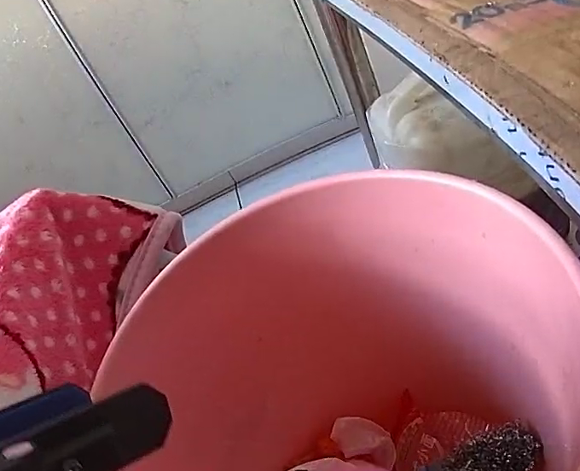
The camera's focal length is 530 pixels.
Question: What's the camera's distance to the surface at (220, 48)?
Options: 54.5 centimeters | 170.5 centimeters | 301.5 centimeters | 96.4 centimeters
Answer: 96.4 centimeters

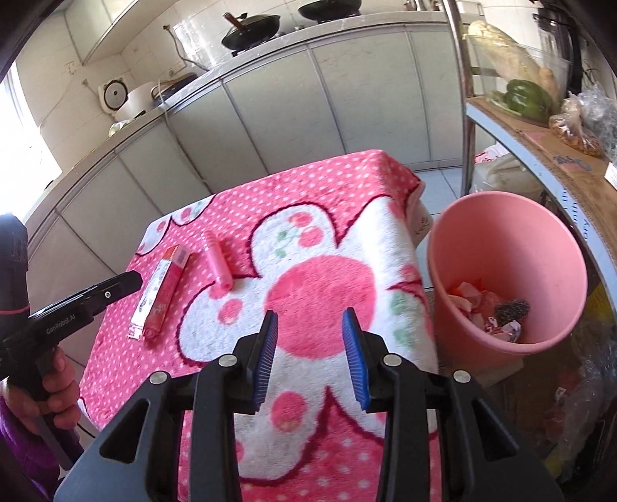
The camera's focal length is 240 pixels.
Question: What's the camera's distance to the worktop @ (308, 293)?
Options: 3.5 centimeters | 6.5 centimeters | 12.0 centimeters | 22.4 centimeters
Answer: 22.4 centimeters

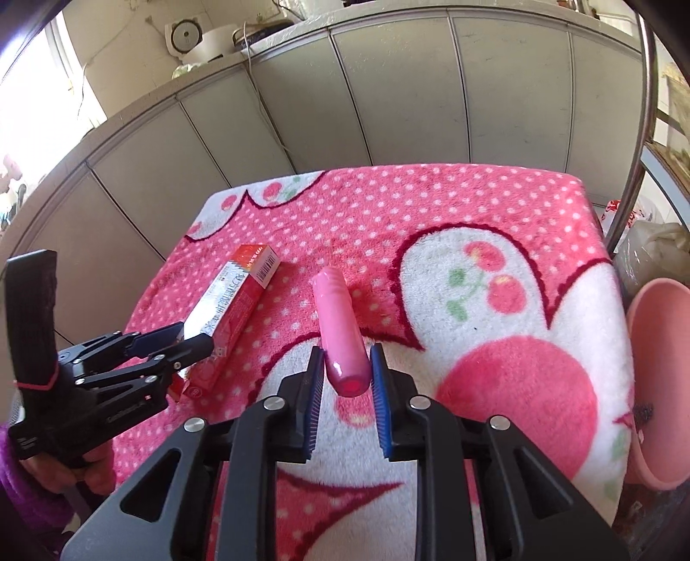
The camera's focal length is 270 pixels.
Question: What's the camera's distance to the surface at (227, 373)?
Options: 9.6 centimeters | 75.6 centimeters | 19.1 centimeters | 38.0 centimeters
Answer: 19.1 centimeters

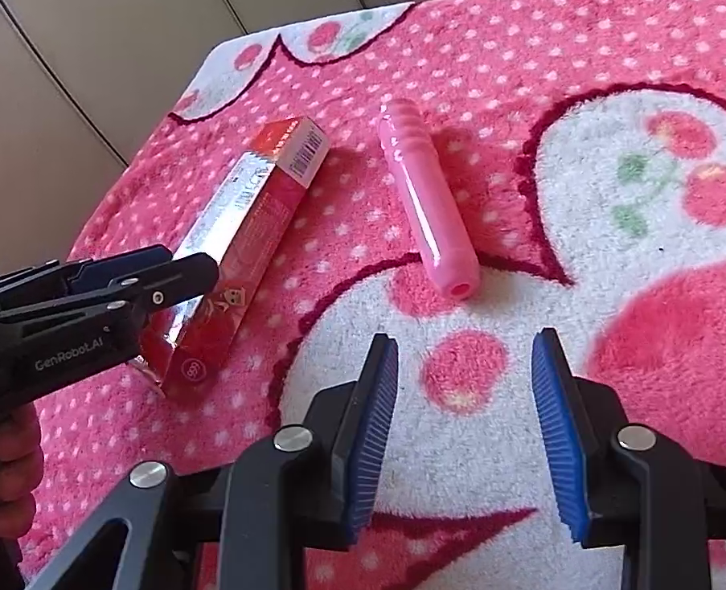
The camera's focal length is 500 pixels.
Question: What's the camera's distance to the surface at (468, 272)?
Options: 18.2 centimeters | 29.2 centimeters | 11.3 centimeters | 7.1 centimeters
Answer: 18.2 centimeters

